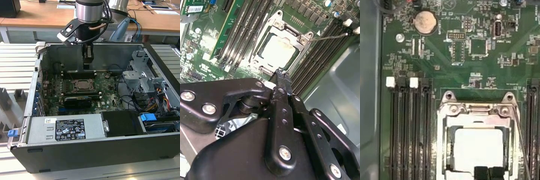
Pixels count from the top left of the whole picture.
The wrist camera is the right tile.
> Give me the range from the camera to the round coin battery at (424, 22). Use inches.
9.8
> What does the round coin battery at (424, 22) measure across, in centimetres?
2.1
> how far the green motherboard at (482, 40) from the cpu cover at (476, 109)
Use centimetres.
6.3
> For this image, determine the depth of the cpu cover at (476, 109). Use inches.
9.8
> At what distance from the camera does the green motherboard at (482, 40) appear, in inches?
10.1
